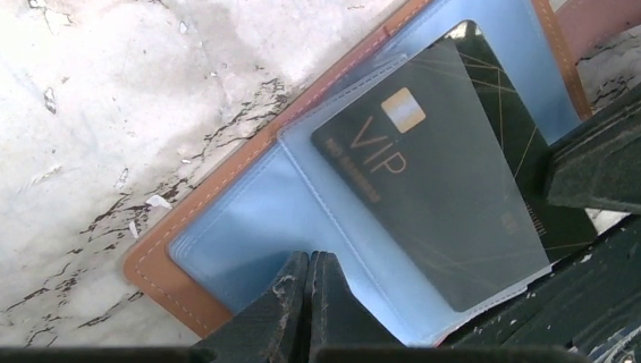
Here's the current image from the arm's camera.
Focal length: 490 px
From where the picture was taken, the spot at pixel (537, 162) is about 144 mm away.
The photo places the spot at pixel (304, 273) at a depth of 122 mm.
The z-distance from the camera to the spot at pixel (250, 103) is 138 mm.
